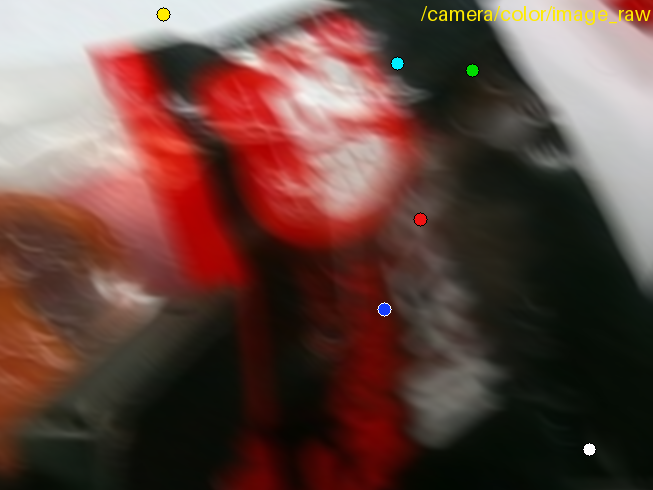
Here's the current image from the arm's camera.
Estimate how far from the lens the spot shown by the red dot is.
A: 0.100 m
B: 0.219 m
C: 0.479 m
A
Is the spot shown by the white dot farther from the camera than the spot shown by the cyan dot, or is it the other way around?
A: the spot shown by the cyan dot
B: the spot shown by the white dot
A
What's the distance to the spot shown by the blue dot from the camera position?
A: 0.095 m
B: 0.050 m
A
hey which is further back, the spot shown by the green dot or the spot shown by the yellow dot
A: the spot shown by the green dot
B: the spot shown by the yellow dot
B
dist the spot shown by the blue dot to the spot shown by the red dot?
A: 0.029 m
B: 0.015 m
B
